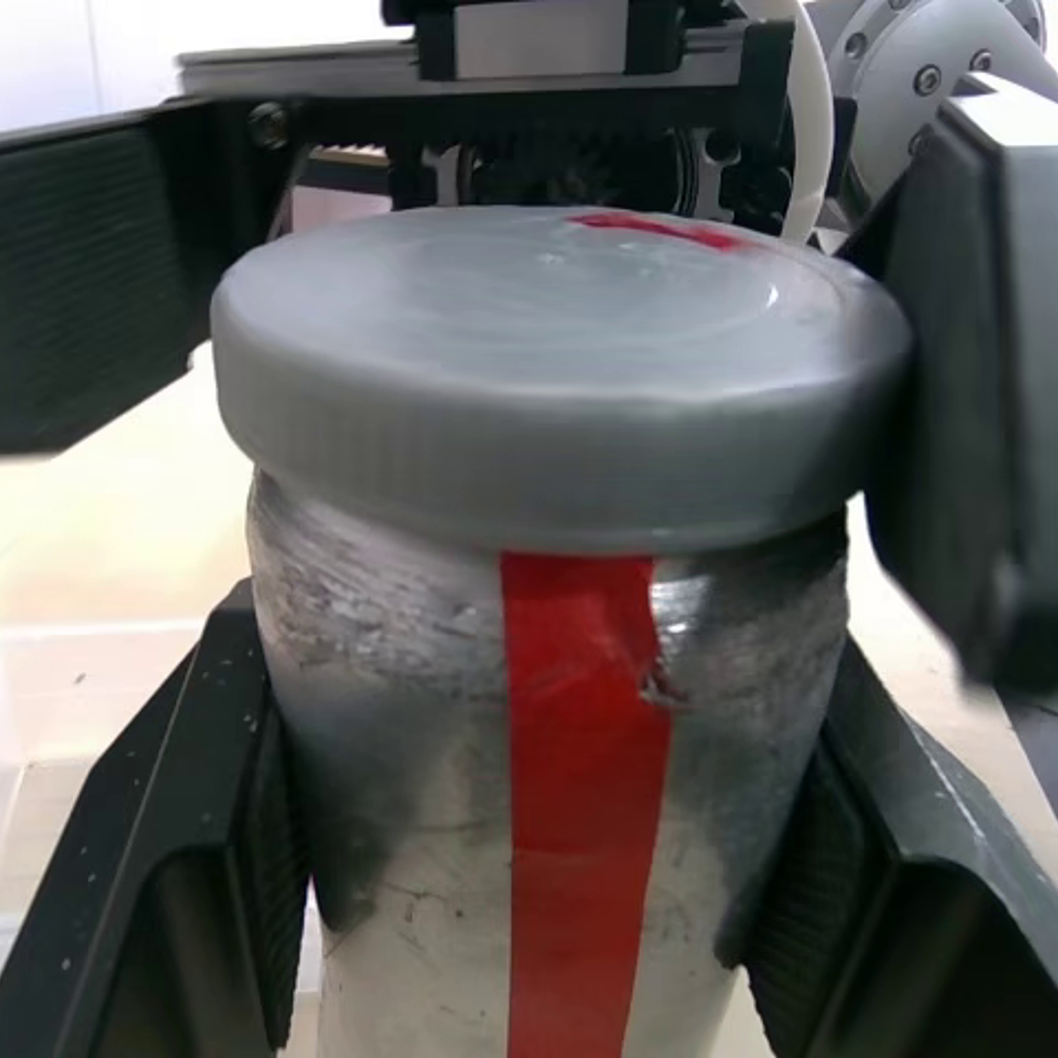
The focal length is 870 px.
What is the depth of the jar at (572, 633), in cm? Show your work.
Actual span ~ 4.2 cm
Opposite edges: (263, 633), (843, 633)
Apparent span = 843 - 263 = 580 px
Depth = focal length * actual span / apparent span = 870 * 4.2 / 580 = 6.3 cm
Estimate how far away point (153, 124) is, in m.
0.08
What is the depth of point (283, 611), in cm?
6.3
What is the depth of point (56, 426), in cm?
7.6
